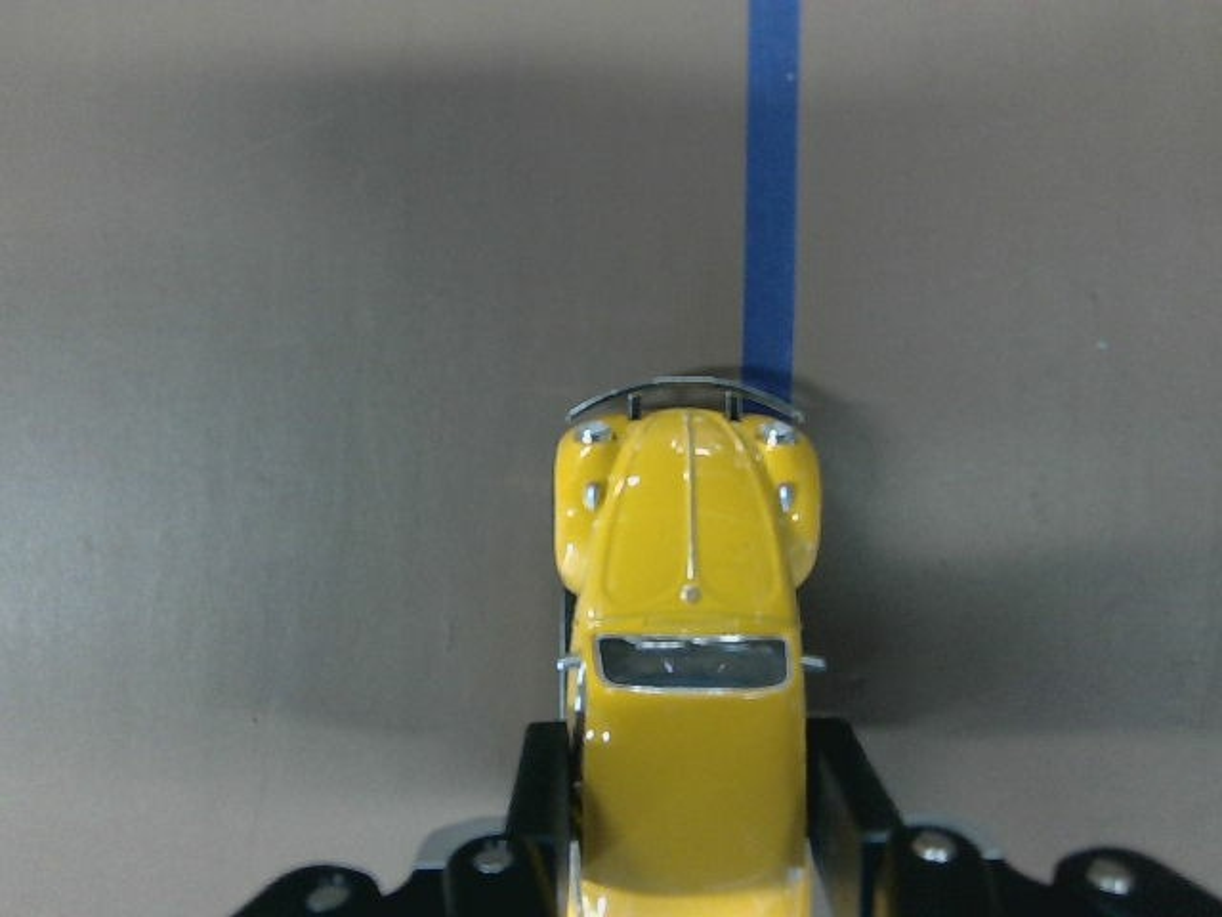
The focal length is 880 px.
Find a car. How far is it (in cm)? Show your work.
Position in the image: (690, 497)
Endpoints: (566, 646), (800, 646)
Apparent size = 800 − 566 = 234 px
Real size ≈ 3.8 cm
Distance = focal length × real size / apparent size = 880 × 3.8 / 234 = 14.3 cm
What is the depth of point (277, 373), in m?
0.18
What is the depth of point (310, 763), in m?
0.18
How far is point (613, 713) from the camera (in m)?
0.13
